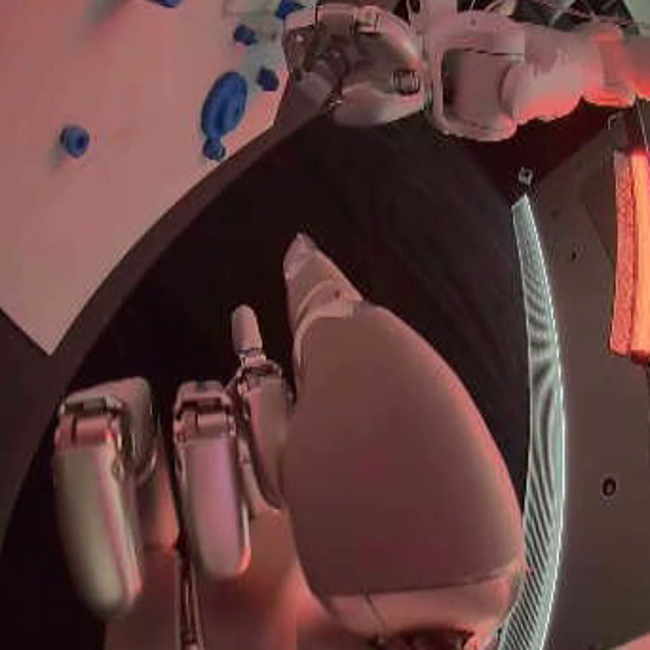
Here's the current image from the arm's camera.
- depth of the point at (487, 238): 154.5 cm
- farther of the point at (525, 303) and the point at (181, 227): the point at (525, 303)
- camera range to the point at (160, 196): 21.7 cm
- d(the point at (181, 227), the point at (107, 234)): 14.4 cm
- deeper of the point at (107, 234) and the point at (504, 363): the point at (504, 363)
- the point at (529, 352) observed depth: 132.5 cm
